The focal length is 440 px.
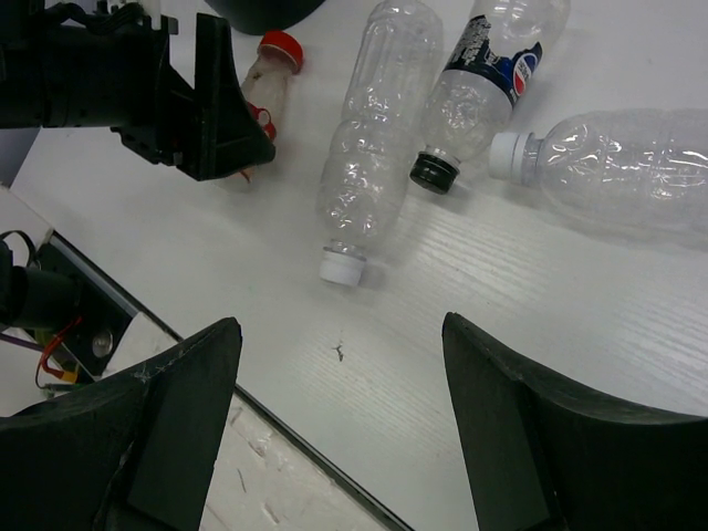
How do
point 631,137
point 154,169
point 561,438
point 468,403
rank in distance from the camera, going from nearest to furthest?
point 561,438, point 468,403, point 631,137, point 154,169

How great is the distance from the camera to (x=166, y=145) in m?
0.29

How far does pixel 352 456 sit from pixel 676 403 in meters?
0.21

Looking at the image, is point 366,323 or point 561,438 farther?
point 366,323

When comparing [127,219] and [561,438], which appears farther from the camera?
[127,219]

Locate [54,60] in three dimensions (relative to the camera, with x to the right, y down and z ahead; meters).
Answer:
(-0.149, -0.103, 0.214)

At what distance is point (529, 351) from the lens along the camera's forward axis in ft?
0.92

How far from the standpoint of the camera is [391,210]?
0.31m

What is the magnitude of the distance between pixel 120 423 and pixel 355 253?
24.4 centimetres

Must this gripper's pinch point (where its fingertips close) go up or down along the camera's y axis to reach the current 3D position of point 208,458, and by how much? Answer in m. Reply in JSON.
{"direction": "down", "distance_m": 0.032}

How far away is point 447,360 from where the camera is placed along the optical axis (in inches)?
5.61

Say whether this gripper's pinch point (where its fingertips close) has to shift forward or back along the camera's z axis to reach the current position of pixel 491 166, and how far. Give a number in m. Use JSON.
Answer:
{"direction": "forward", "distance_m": 0.127}

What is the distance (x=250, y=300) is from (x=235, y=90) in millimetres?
177

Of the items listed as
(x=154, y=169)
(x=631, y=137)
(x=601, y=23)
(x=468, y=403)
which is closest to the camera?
(x=468, y=403)

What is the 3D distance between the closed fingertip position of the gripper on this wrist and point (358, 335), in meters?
0.19

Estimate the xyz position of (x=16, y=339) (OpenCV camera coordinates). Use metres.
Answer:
(-0.404, 0.083, 0.513)

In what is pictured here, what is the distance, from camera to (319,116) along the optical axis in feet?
1.30

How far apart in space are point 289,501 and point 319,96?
343mm

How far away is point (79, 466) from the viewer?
0.06 m

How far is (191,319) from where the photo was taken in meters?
0.41

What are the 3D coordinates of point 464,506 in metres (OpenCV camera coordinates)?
(0.069, 0.153, 0.279)

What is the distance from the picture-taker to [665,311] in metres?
0.25

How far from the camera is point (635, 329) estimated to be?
0.26 m

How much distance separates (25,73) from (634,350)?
35.7 centimetres

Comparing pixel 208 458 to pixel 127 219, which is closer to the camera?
pixel 208 458

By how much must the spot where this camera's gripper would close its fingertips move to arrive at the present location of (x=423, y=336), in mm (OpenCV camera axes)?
(53, 29, 164)

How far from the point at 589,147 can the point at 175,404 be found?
0.24m
